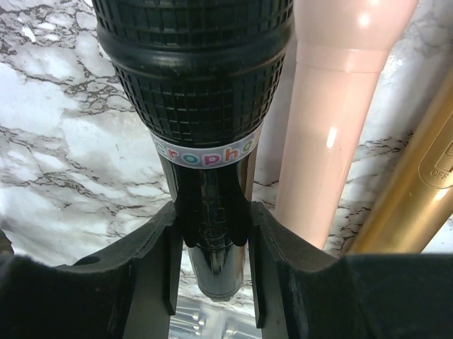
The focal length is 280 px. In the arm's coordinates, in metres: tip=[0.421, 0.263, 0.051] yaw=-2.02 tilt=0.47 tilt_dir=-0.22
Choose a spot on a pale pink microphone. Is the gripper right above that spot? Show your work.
Pale pink microphone: at (332, 141)
Going straight down, the gripper lands at: (217, 207)
Offset right in the image: about 0.053 m
Offset up in the image: about 0.039 m
Image right, in the arm's axes = (cos(yaw), sin(yaw)) = (cos(-2.02), sin(-2.02)) = (-0.434, -0.901)
Image up, in the arm's axes = (-sin(yaw), cos(yaw)) = (0.901, -0.434)
Move = offset right * image right + offset up * image up = 0.053 * (-0.434, -0.901) + 0.039 * (0.901, -0.434) = (0.012, -0.065) m
Goal = tip + move = (0.421, 0.263) + (0.012, -0.065) = (0.433, 0.198) m
Length of the move = sqrt(0.012^2 + (-0.065)^2) = 0.066 m
Lined up (within 0.02 m)? 0.066 >= 0.02, so no
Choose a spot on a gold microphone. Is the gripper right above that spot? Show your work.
Gold microphone: at (410, 191)
Going straight down, the gripper lands at: (217, 207)
Offset right in the image: about 0.098 m
Offset up in the image: about 0.012 m
Image right, in the arm's axes = (cos(yaw), sin(yaw)) = (cos(-2.02), sin(-2.02)) = (-0.434, -0.901)
Image up, in the arm's axes = (-sin(yaw), cos(yaw)) = (0.901, -0.434)
Move = offset right * image right + offset up * image up = 0.098 * (-0.434, -0.901) + 0.012 * (0.901, -0.434) = (-0.032, -0.094) m
Goal = tip + move = (0.421, 0.263) + (-0.032, -0.094) = (0.389, 0.169) m
Length of the move = sqrt((-0.032)^2 + (-0.094)^2) = 0.099 m
Lined up (within 0.02 m)? 0.099 >= 0.02, so no
